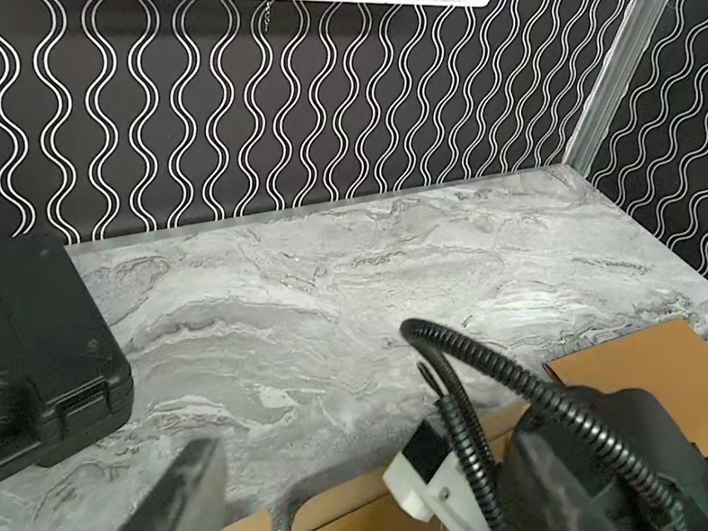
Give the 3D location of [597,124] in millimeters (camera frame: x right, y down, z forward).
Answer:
(440, -242, 966)

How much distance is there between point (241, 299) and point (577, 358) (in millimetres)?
377

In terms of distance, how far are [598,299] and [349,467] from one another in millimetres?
408

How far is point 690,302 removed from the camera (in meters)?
0.77

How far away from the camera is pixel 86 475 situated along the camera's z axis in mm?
455

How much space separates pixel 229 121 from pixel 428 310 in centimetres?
30.3

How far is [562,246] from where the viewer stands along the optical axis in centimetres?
79.8

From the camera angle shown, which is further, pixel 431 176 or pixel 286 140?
pixel 431 176

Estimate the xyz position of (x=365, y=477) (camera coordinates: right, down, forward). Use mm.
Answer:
(10, 157, 498)

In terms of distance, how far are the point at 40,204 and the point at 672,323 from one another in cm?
75.4

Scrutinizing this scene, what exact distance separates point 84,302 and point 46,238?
8.4 centimetres

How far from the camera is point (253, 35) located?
57.1 centimetres

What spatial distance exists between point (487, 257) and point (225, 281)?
341 millimetres

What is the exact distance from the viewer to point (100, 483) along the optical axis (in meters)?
0.46

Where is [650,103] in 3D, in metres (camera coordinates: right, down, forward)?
(0.496, -0.256, 0.887)

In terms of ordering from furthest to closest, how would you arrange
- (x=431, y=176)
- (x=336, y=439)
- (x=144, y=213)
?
(x=431, y=176)
(x=144, y=213)
(x=336, y=439)

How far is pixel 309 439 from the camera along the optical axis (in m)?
0.52

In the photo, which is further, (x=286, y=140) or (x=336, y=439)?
(x=286, y=140)

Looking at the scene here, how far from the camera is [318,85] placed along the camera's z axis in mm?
659

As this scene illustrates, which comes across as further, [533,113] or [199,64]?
[533,113]

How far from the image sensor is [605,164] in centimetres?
99.4

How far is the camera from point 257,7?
21.72 inches

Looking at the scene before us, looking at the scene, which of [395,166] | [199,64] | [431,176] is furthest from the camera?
[431,176]
